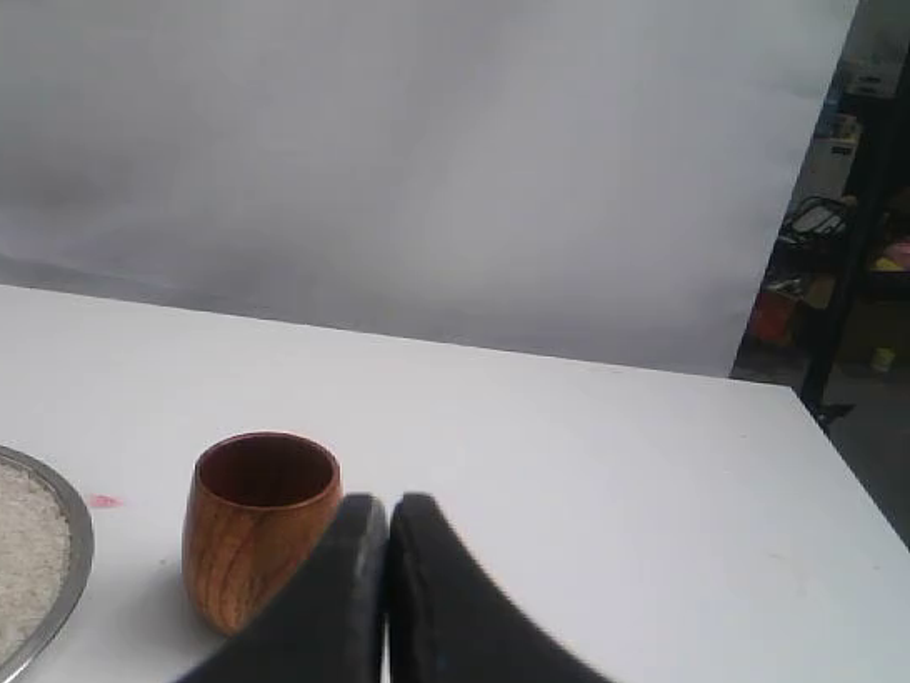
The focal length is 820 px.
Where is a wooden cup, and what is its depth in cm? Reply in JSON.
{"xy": [267, 492], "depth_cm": 41.1}
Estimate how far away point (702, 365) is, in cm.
84.1
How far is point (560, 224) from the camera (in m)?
0.795
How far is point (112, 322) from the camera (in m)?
0.693
